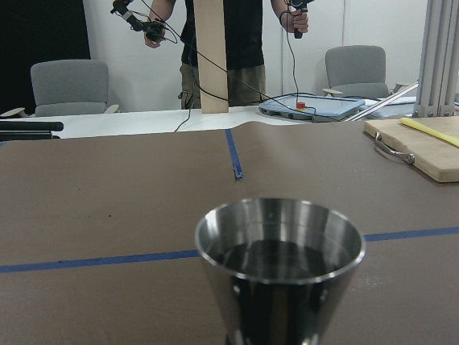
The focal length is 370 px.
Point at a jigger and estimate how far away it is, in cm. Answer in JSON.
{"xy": [262, 236], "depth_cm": 22.7}
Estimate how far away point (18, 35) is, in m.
2.17
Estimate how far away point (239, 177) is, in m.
0.48
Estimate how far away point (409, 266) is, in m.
0.30
